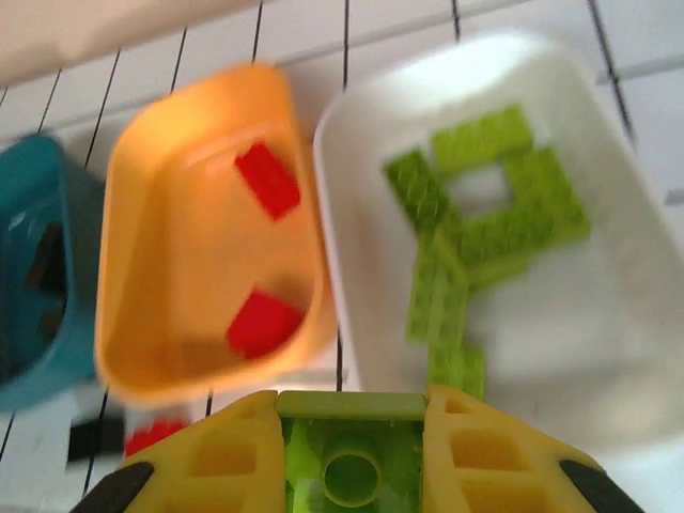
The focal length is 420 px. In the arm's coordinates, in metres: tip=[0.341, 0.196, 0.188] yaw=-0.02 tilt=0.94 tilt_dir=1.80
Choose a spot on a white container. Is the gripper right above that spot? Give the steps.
White container: pixel (580, 336)
Spot straight below the gripper: (449, 441)
Error right in the picture ~ 0.080 m
Error up in the picture ~ 0.054 m
Picture right, in the arm's axes = (cos(yaw), sin(yaw)) = (cos(-0.02), sin(-0.02)) = (1.000, -0.020)
Picture up, in the arm's axes = (-sin(yaw), cos(yaw)) = (0.020, 1.000)
Move = error right * picture right + error up * picture up = 0.080 * (1.000, -0.020) + 0.054 * (0.020, 1.000) = (0.081, 0.052) m
Goal = tip + move = (0.341, 0.196) + (0.081, 0.052) = (0.422, 0.248) m
Distance to move = sqrt(0.081**2 + 0.052**2) = 0.096 m
Lined up (within 0.02 m)? 0.096 >= 0.02, so no
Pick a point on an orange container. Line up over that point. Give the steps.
Orange container: pixel (190, 241)
Spot straight below the gripper: (449, 441)
Error right in the picture ~ -0.197 m
Error up in the picture ~ 0.162 m
Picture right, in the arm's axes = (cos(yaw), sin(yaw)) = (cos(-0.02), sin(-0.02)) = (1.000, -0.020)
Picture up, in the arm's axes = (-sin(yaw), cos(yaw)) = (0.020, 1.000)
Move = error right * picture right + error up * picture up = -0.197 * (1.000, -0.020) + 0.162 * (0.020, 1.000) = (-0.194, 0.166) m
Goal = tip + move = (0.341, 0.196) + (-0.194, 0.166) = (0.147, 0.362) m
Distance to move = sqrt((-0.194)**2 + 0.166**2) = 0.255 m
Lined up already (within 0.02 m)? 0.255 >= 0.02, so no
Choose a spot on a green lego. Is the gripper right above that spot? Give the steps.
Green lego: pixel (476, 143)
Spot straight below the gripper: (449, 441)
Error right in the picture ~ 0.042 m
Error up in the picture ~ 0.183 m
Picture right, in the arm's axes = (cos(yaw), sin(yaw)) = (cos(-0.02), sin(-0.02)) = (1.000, -0.020)
Picture up, in the arm's axes = (-sin(yaw), cos(yaw)) = (0.020, 1.000)
Move = error right * picture right + error up * picture up = 0.042 * (1.000, -0.020) + 0.183 * (0.020, 1.000) = (0.046, 0.182) m
Goal = tip + move = (0.341, 0.196) + (0.046, 0.182) = (0.387, 0.378) m
Distance to move = sqrt(0.046**2 + 0.182**2) = 0.188 m
Lined up (within 0.02 m)? 0.188 >= 0.02, so no
